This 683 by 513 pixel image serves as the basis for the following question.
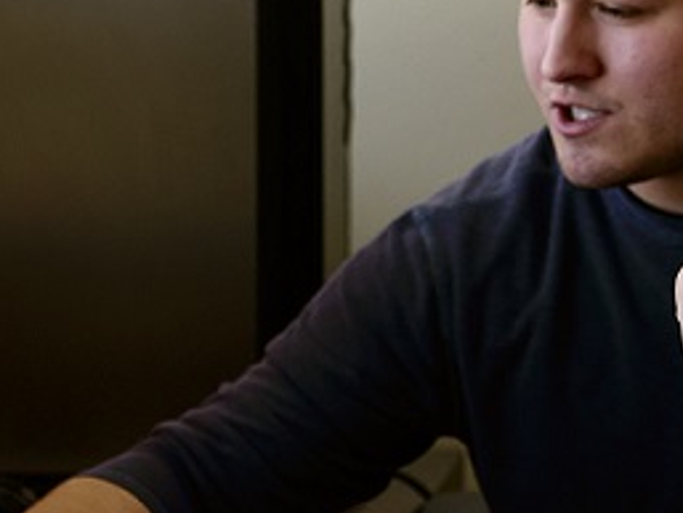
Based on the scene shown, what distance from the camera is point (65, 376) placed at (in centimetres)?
222

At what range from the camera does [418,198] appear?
252 cm

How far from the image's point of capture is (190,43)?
2151 mm

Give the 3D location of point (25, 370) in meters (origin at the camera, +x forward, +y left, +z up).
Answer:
(2.22, 0.26, -0.09)

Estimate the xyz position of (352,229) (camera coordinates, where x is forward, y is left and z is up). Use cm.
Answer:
(254, -1, 2)

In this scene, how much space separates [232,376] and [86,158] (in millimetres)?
212

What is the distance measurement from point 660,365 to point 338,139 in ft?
1.28

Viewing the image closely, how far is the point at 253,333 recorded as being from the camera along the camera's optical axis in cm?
220

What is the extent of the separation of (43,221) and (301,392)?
282 millimetres

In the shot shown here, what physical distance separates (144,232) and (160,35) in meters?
0.16

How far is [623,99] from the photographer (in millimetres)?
2007

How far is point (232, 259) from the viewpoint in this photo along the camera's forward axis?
2185mm

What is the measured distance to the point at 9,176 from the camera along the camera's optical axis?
7.17 feet

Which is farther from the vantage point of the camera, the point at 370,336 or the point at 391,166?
the point at 391,166

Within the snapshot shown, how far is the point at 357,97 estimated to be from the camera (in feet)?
8.23

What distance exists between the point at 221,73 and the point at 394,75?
0.37m

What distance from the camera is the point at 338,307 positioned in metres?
2.08

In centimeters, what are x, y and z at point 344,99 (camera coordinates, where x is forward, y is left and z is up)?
(231, 0, 13)

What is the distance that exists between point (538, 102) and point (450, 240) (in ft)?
0.67

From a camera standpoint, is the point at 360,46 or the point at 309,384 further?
the point at 360,46
